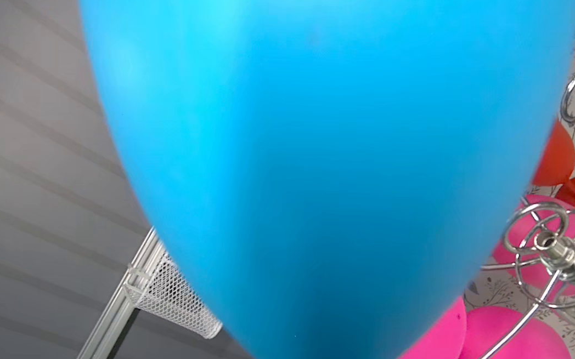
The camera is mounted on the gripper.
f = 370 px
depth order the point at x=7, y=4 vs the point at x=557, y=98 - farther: point at x=7, y=4
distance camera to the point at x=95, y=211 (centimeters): 53.8
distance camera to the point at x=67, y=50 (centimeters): 52.1
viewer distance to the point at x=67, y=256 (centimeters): 52.6
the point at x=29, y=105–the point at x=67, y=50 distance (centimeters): 8.1
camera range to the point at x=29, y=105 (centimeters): 50.6
